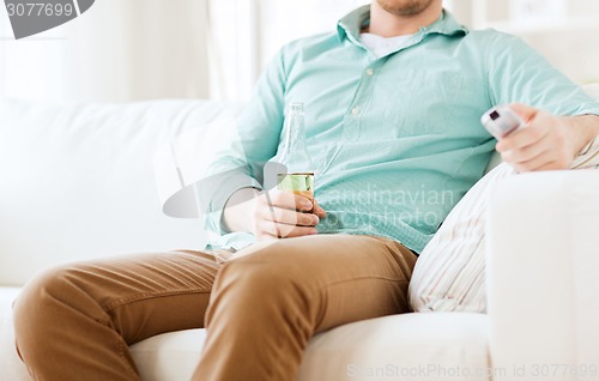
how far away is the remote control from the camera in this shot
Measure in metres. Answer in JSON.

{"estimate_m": 3.02}

